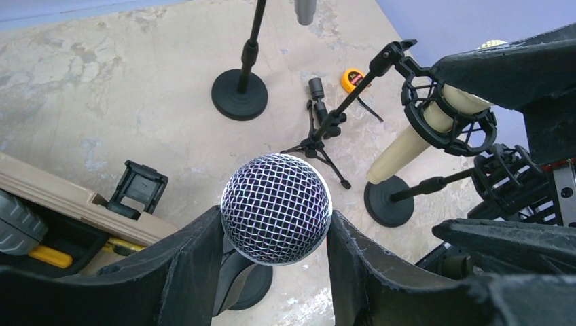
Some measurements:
From the camera, how far is pixel column 332, row 35 (cm)? A rough figure will do.
70
Of the two, pixel column 53, row 244 and pixel column 181, row 79, which is closest to the camera?
pixel column 53, row 244
Find the distance between pixel column 244, row 59 and the camera. [cm] A rough figure will do.
47
how about pixel column 202, row 211, is it farther than 100 cm from the camera
(yes/no)
No
camera to pixel column 53, row 220 distance pls
[cm] A rough figure will do.
38
Could you work out the distance between pixel column 53, row 244 and pixel column 332, row 35 (cm)? A rough figure will do.
67
Tell me how far it is between pixel column 244, row 59 and pixel column 202, row 211. [cm] A rough figure will do.
26
What distance separates pixel column 214, row 255 from the camera (cm)? A rough figure will do.
9
